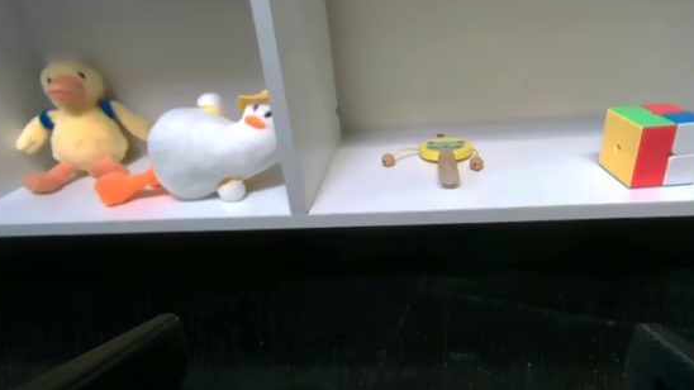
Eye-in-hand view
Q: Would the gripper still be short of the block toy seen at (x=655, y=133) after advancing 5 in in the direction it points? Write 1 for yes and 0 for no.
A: 1
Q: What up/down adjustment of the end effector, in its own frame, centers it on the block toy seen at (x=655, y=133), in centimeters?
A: down by 2.6 cm
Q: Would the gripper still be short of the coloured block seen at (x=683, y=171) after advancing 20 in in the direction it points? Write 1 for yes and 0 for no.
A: 0
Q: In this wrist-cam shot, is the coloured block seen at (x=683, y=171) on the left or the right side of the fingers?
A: right
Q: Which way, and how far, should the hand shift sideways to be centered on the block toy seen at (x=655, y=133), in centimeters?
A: right by 19.2 cm
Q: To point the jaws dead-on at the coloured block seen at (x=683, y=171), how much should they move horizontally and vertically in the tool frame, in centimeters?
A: right by 22.4 cm and down by 5.7 cm
